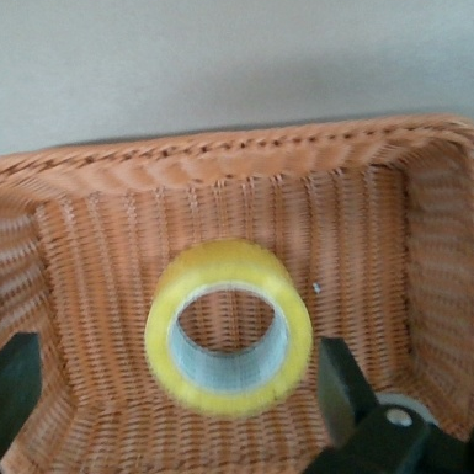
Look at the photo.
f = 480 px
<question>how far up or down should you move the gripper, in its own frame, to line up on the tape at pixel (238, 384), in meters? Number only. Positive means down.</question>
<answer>0.095</answer>
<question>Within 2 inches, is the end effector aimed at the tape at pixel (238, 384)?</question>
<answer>No.</answer>
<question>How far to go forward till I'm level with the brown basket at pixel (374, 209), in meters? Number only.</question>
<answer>0.195</answer>
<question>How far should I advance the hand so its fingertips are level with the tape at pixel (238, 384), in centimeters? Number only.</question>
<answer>16.5</answer>
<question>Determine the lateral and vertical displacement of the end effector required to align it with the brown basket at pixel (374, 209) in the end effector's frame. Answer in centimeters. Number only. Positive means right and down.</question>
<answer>13.2, -2.6</answer>
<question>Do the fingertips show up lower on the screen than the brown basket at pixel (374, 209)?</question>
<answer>Yes.</answer>
